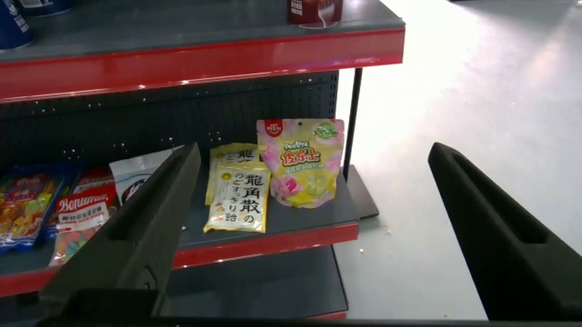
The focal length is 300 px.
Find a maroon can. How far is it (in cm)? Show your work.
Location: (314, 14)
Edges: (287, 14), (341, 14)
Span in pixels = 341 - 287 = 54 px
Actual span ≈ 6.2 cm
Distance from the camera = focal length · actual span / span in pixels = 300 · 6.2 / 54 = 34.4 cm
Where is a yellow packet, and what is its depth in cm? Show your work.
Location: (241, 178)
Edges: (214, 195), (266, 200)
Span in pixels = √((266 - 214)² + (200 - 195)²) = 52 px
Actual span ≈ 12.0 cm
Distance from the camera = focal length · actual span / span in pixels = 300 · 12.0 / 52 = 69.2 cm
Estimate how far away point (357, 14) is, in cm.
36.3
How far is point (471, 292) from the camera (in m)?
1.055
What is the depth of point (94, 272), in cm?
6.8
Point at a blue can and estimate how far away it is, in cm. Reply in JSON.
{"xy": [19, 28], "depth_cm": 32.6}
